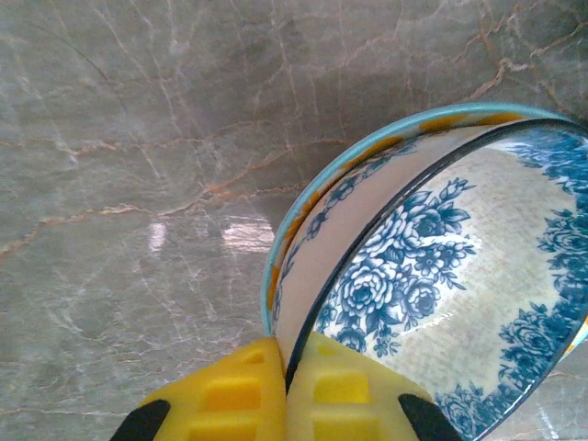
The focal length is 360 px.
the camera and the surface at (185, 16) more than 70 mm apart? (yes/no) Yes
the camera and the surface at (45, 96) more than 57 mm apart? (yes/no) Yes
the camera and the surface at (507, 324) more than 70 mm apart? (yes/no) Yes
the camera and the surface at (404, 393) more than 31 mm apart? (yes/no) Yes
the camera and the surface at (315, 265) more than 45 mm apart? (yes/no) Yes
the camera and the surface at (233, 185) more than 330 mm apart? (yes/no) No
